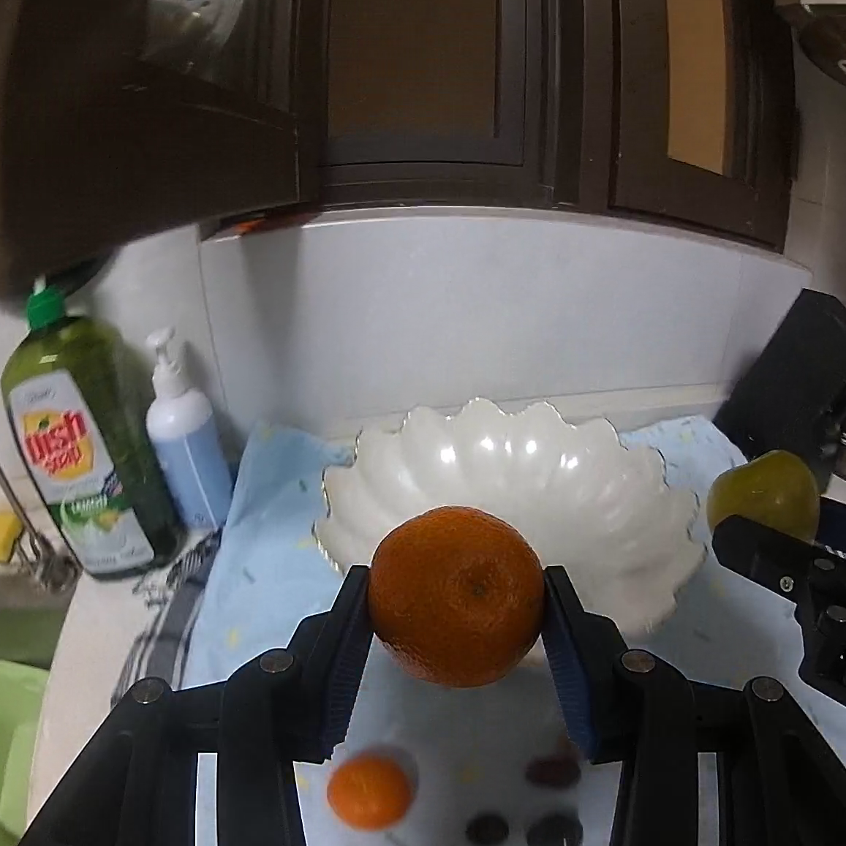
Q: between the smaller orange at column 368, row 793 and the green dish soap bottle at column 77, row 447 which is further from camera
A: green dish soap bottle
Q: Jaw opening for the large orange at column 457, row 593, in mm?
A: 41
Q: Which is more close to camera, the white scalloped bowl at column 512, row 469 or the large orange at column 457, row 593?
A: large orange
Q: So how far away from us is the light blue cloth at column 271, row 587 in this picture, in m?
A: 0.32
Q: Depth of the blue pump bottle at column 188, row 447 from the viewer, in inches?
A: 12
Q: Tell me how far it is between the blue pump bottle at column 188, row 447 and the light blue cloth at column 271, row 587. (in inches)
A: 5
